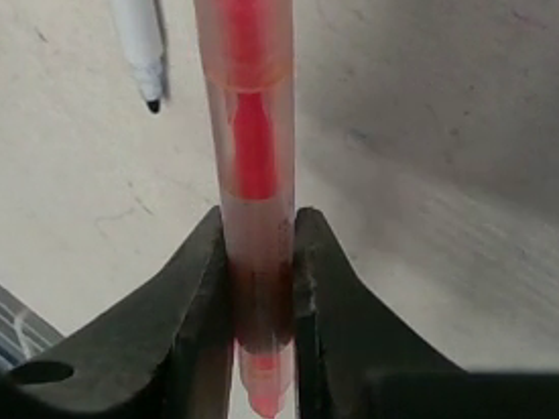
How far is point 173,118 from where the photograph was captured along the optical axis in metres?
0.192

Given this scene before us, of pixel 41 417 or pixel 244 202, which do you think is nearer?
pixel 41 417

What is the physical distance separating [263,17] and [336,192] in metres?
0.074

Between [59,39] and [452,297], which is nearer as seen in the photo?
[452,297]

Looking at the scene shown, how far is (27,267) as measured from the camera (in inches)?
13.33

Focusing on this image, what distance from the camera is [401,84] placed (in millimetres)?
139

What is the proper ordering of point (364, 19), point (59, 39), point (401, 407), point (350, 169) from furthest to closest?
1. point (59, 39)
2. point (350, 169)
3. point (364, 19)
4. point (401, 407)

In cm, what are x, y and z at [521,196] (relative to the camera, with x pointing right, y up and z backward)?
(4.3, 0.2, -14.0)

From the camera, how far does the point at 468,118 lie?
0.135 m

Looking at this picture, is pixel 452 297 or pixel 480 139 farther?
pixel 452 297

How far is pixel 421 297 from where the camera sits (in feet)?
0.589

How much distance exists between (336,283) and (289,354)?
1.65 inches

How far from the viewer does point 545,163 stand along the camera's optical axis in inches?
5.16

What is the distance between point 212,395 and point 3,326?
14.45 inches

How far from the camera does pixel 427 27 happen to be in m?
0.126

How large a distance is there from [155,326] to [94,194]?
0.529 ft

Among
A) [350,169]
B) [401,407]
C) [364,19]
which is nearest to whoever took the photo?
[401,407]

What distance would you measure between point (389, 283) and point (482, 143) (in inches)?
2.19

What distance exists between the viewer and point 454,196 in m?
0.151

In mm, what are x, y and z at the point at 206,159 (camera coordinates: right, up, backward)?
(-18, 12, -196)

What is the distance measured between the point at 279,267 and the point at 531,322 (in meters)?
0.062

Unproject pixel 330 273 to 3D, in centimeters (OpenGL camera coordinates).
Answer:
(0.7, -0.9, -11.2)

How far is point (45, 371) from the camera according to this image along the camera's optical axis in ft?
0.260
